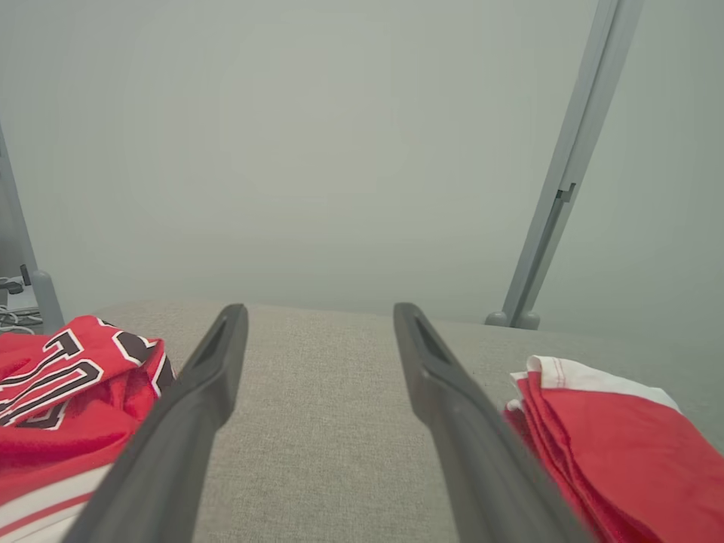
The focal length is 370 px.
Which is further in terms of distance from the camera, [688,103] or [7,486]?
[688,103]

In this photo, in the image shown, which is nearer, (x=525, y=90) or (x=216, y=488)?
(x=216, y=488)

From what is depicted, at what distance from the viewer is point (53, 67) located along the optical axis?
555mm

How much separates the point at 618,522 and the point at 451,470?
185 mm

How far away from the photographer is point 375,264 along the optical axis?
0.726 metres

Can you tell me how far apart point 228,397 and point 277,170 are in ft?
2.019

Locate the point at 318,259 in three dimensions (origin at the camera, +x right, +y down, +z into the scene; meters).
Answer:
(-0.084, -0.023, 0.717)

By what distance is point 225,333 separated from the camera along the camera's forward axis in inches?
3.45

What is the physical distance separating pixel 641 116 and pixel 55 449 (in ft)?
2.778

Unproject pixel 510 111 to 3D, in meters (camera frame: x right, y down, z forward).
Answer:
(0.239, -0.258, 0.627)

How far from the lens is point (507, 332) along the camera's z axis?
1.520ft

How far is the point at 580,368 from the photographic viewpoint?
0.263 m

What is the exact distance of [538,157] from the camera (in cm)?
65.8

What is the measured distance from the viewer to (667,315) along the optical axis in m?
0.795

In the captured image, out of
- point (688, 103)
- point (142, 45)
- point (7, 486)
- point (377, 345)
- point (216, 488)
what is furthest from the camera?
point (688, 103)

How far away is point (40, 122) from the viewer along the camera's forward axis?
0.588 metres

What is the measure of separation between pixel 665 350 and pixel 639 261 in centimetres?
34.7

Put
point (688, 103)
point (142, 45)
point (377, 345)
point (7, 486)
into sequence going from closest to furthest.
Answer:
point (7, 486), point (377, 345), point (142, 45), point (688, 103)

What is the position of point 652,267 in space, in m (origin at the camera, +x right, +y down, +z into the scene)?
(0.561, -0.008, 0.752)

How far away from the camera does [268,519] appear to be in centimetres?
20.4

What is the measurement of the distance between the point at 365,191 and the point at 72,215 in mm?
560

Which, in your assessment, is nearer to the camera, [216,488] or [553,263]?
[216,488]

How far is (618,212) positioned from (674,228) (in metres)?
0.116
